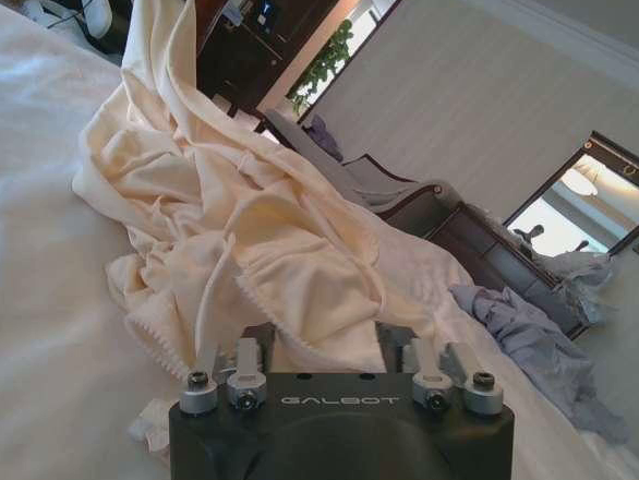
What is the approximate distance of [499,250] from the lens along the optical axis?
3.01 metres

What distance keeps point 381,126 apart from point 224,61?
1.63m

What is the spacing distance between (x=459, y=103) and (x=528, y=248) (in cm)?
154.1

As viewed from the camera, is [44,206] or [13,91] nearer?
[44,206]

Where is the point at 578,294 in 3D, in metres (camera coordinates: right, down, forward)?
(1.625, 0.339, 2.723)

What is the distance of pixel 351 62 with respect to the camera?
4.55 meters

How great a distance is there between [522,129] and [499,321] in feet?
9.85

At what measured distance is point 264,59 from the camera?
3.54 meters

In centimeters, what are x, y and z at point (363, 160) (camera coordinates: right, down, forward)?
(42.4, -76.4, 414.5)

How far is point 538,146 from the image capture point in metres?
3.46

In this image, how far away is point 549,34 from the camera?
3560 mm

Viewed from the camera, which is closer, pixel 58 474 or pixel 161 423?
pixel 58 474

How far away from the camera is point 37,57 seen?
1.302 feet

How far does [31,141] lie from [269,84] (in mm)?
5248

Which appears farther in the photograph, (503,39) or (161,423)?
(503,39)

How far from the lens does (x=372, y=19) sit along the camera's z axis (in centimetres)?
453.6

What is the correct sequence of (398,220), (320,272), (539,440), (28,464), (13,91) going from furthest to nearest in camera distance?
1. (398,220)
2. (539,440)
3. (13,91)
4. (320,272)
5. (28,464)

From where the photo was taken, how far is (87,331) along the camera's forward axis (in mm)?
218

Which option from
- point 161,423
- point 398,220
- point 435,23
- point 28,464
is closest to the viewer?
point 28,464

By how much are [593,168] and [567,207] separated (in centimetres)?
33.4

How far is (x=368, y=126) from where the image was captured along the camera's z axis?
4.31m

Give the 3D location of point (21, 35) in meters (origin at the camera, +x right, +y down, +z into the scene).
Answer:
(-0.292, -0.200, 0.403)

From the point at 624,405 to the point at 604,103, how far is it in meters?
2.18
